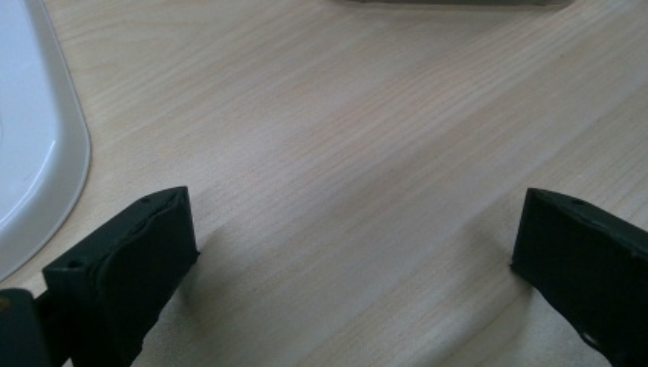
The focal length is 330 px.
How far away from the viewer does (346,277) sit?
99 millimetres

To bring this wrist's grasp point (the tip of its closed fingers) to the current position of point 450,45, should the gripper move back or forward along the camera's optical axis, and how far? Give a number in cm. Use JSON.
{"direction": "forward", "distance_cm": 2.4}

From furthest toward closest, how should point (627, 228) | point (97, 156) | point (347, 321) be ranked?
point (97, 156)
point (347, 321)
point (627, 228)

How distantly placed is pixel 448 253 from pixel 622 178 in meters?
0.07

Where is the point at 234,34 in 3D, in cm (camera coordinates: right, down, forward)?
(-3.8, -6.4, 14.2)

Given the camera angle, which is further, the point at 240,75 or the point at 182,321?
the point at 240,75

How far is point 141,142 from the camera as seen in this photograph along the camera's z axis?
11.9cm

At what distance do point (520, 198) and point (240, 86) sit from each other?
10.8 centimetres

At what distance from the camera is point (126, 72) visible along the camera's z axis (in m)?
0.13

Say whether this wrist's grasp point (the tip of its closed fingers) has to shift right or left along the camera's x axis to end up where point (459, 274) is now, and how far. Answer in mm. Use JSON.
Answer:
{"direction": "right", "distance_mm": 31}

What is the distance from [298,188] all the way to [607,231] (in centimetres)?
8.0

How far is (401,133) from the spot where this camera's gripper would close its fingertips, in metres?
0.03

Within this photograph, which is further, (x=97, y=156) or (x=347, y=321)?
(x=97, y=156)

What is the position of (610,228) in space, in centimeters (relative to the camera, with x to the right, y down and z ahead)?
(5.7, 0.9, 6.5)

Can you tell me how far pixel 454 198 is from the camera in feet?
0.36

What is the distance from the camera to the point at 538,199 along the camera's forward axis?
0.08 metres

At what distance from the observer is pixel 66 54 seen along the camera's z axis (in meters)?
0.14

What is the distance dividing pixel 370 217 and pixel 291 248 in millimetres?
27

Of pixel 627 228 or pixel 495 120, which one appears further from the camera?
pixel 495 120

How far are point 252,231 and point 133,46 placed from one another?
0.10 meters

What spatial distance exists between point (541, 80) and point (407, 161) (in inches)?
2.64

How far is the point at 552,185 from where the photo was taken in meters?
0.11

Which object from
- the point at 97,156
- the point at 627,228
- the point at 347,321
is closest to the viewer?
the point at 627,228

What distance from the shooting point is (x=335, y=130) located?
0.12m

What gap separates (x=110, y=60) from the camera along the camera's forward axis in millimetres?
136

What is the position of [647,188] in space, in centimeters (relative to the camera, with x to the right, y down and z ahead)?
(10.7, 0.2, 10.9)

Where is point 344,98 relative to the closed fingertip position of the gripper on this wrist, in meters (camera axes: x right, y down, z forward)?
(-0.002, -0.040, 0.013)
